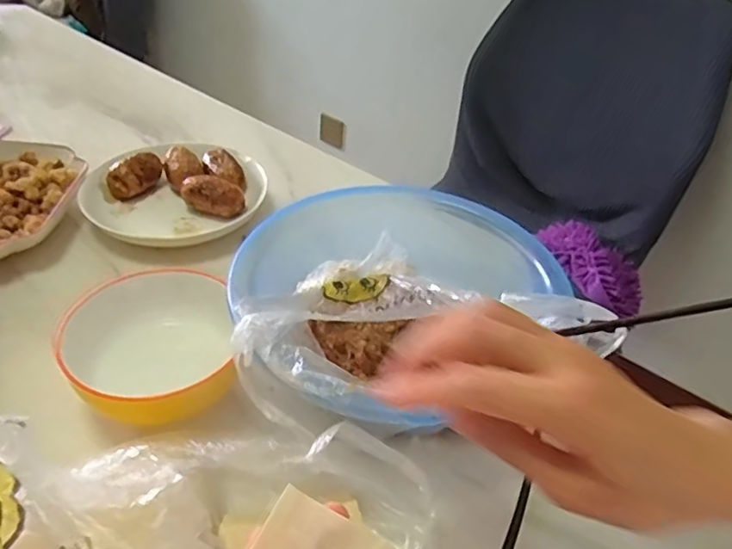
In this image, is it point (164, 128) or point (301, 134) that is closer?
point (164, 128)

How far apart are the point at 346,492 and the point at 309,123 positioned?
154.3 cm

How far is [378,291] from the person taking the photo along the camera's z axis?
18.30 inches

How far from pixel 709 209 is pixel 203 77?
1647 mm

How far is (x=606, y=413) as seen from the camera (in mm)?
241

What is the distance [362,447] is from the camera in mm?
350

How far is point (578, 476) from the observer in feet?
0.810

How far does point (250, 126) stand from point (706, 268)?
127.7cm

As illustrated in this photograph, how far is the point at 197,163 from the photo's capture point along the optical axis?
2.029 feet

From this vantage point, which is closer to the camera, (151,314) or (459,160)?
(151,314)

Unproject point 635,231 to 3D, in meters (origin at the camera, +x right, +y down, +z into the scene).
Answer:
(0.532, -0.086, 1.177)

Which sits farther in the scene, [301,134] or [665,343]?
[301,134]

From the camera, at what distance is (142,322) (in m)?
0.434

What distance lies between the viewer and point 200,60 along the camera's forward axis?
6.830 ft

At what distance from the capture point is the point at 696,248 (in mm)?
1482

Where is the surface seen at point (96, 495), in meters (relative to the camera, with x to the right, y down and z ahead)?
(-0.125, 0.103, 0.276)

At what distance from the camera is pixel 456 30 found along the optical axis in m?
1.471

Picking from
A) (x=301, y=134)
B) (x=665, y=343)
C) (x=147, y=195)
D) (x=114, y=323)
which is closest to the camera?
(x=114, y=323)

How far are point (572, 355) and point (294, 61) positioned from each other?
1.634 m

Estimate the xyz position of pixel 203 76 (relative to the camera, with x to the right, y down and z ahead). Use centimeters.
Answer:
(-57.4, -70.1, 210.3)

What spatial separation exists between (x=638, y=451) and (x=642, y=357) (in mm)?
1397

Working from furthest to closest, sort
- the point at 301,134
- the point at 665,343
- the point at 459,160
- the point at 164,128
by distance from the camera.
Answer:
1. the point at 301,134
2. the point at 665,343
3. the point at 459,160
4. the point at 164,128

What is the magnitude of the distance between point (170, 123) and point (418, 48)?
96.3 centimetres
